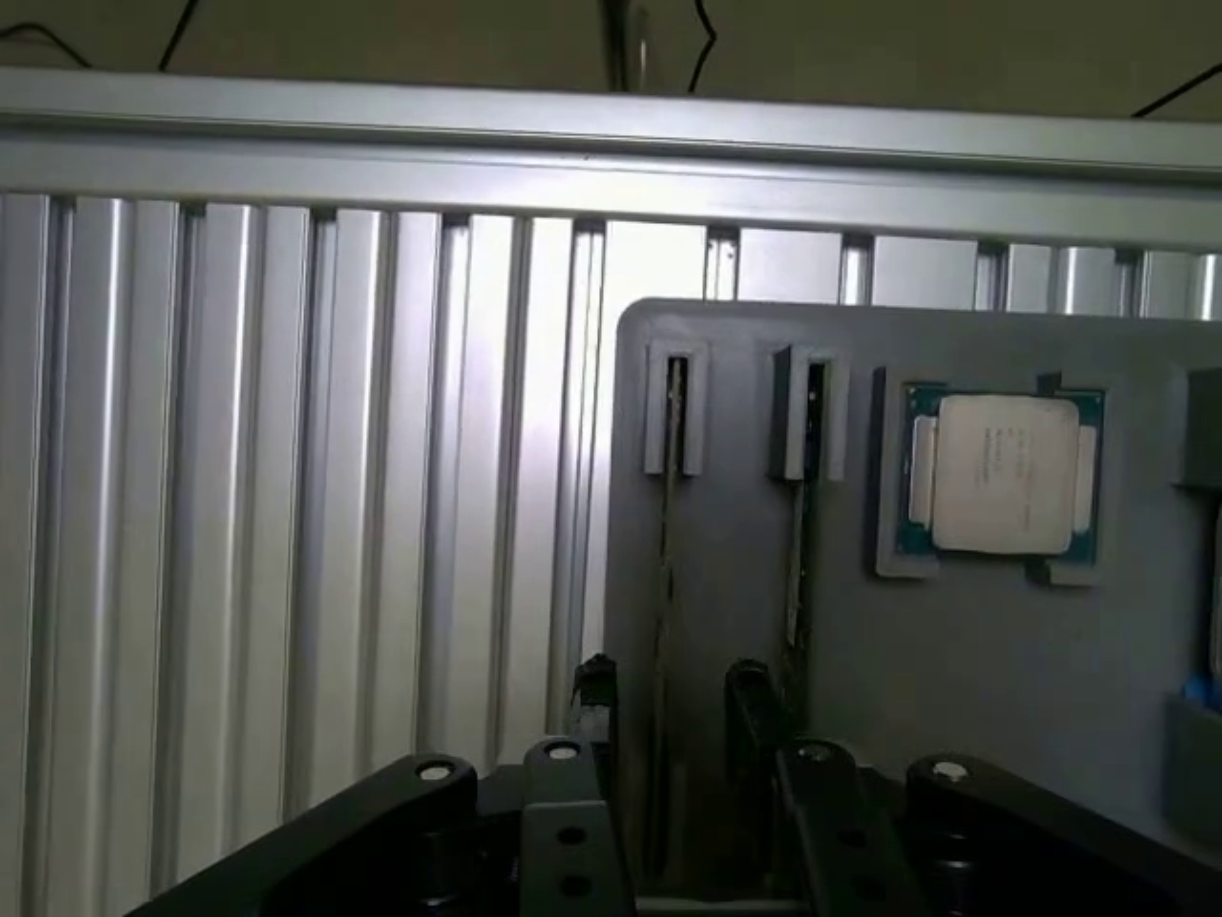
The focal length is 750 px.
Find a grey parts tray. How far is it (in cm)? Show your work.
Pixel: (1045, 677)
Endpoints: (609, 573), (1207, 594)
Size in pixels = √((1207 - 609)² + (594 - 573)²) = 598 px
True size ≈ 16.9 cm
Distance from the camera = focal length × true size / size in pixels = 750 × 16.9 / 598 = 21.2 cm
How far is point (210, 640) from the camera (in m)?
0.226
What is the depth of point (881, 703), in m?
0.213
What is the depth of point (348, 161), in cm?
22.4
